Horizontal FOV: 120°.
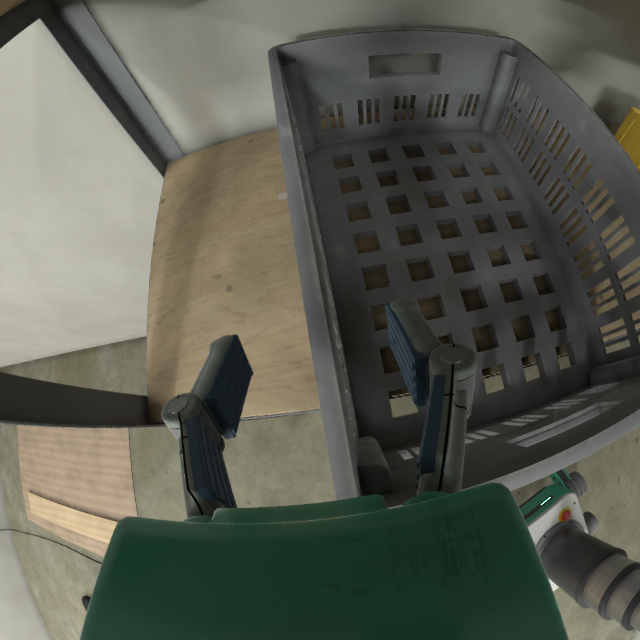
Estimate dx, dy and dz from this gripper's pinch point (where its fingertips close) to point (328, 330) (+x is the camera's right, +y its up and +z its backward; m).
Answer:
(0.006, 0.009, -0.010)

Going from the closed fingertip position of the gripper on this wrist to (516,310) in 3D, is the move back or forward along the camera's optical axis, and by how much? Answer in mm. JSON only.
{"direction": "forward", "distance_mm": 151}

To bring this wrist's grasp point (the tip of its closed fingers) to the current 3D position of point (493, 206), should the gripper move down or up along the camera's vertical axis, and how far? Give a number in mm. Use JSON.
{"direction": "up", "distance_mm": 151}

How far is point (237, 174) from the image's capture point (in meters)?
0.39

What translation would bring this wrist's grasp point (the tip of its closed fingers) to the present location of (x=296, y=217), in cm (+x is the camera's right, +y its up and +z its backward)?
(-1.0, 6.7, -2.9)

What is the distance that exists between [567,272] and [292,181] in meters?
0.33

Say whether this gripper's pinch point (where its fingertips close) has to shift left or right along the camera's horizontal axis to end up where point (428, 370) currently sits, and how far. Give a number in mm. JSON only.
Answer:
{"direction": "right", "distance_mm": 37}

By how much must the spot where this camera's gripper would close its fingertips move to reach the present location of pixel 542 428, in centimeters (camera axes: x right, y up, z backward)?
(15.3, -6.0, -3.4)

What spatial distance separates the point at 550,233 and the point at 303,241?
0.33 meters

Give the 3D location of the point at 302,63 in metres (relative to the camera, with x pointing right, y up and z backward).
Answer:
(-0.019, 0.274, -0.247)

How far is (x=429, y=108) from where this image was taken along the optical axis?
15.29 inches

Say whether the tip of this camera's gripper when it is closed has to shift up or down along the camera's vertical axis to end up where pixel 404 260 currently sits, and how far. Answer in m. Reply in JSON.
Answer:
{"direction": "up", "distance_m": 0.076}

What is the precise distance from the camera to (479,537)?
1.17 inches

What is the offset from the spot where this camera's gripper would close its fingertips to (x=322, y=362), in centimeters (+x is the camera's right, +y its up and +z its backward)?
(0.3, -0.5, -0.6)

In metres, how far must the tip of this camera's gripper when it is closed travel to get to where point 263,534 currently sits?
0.09

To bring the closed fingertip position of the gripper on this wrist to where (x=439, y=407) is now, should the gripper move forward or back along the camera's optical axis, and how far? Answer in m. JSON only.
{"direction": "back", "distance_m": 0.055}

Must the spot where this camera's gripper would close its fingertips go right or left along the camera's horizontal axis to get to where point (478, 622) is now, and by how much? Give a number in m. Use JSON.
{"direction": "right", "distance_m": 0.020}

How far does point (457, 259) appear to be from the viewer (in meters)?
0.31

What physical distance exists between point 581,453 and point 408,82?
39.5cm

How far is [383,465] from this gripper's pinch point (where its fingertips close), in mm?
67
